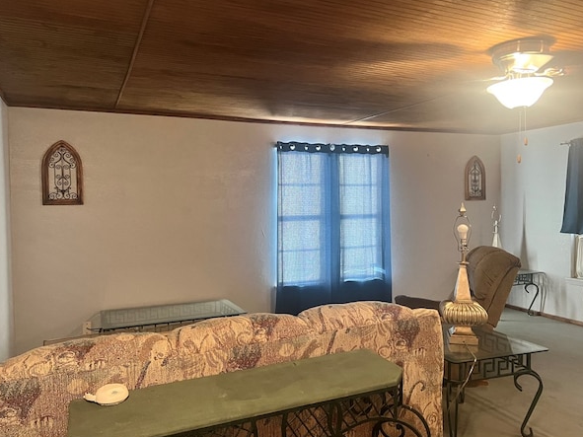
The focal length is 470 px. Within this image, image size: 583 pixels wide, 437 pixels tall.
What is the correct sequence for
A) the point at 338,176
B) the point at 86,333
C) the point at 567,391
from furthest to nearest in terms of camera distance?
the point at 338,176, the point at 86,333, the point at 567,391

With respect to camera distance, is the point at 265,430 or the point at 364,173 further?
the point at 364,173

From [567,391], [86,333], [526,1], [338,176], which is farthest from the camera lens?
[338,176]

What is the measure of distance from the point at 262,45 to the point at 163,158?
2.28 m

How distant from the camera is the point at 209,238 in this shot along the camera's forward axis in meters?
4.47

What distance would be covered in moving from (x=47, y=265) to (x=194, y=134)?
170 cm

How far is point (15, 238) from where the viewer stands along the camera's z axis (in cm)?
379

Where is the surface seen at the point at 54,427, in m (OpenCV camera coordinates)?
(-0.80, 0.71, 1.60)

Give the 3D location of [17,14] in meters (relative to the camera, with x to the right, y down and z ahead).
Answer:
(-1.06, -0.79, 1.81)

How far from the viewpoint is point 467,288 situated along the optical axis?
279cm

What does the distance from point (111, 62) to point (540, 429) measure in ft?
10.7

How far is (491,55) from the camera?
2.42 meters

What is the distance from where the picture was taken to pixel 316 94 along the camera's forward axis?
11.1ft

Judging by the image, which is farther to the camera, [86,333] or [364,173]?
[364,173]

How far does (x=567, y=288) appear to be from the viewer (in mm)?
5131

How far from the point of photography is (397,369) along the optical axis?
6.10ft

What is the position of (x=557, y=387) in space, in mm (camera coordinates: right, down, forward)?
(1942, 1229, 3420)

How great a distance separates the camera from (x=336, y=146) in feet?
16.2

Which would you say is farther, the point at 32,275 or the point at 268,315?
the point at 32,275

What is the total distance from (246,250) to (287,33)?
112 inches

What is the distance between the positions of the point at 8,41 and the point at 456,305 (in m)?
2.72

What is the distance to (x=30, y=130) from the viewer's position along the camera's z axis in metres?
3.80

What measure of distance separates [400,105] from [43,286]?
130 inches
